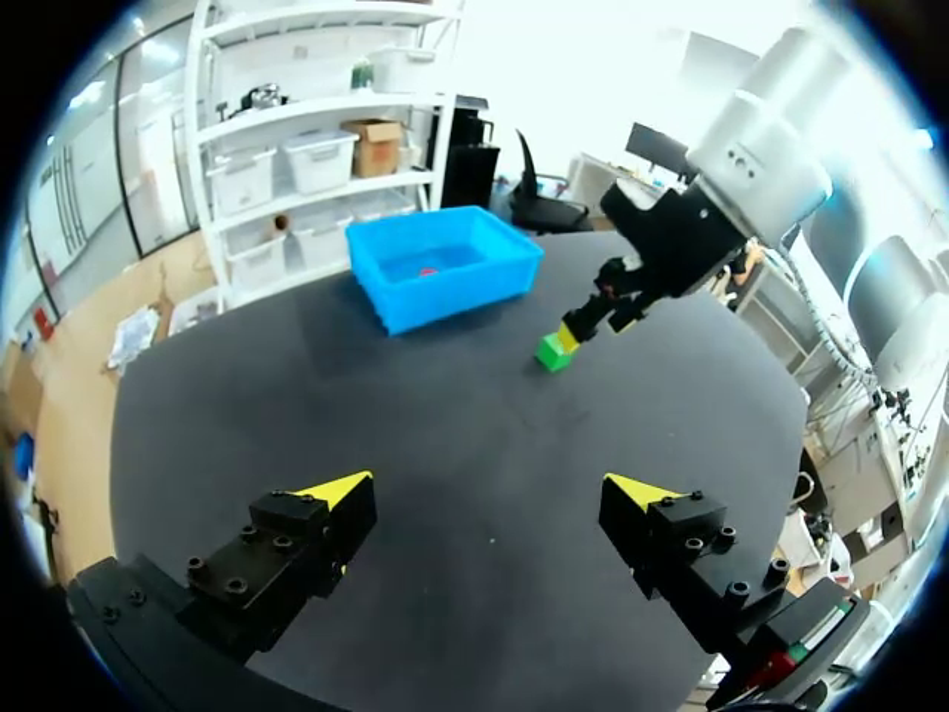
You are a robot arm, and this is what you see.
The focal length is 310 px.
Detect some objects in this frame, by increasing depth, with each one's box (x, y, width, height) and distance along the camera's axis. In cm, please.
1. blue plastic bin: [347, 206, 196, 129]; 44.3 cm
2. white storage box: [283, 131, 76, 63]; 91.8 cm
3. cardboard box: [341, 120, 61, 58]; 105.8 cm
4. white storage box: [225, 230, 61, 71]; 107.7 cm
5. white metal shelf: [212, 171, 222, 62]; 125.0 cm
6. white storage box: [291, 199, 62, 35]; 125.8 cm
7. white metal shelf: [233, 257, 117, 50]; 134.5 cm
8. black office chair: [510, 131, 83, 103]; 145.6 cm
9. white storage box: [350, 190, 67, 32]; 145.9 cm
10. black computer monitor: [626, 123, 64, 54]; 209.6 cm

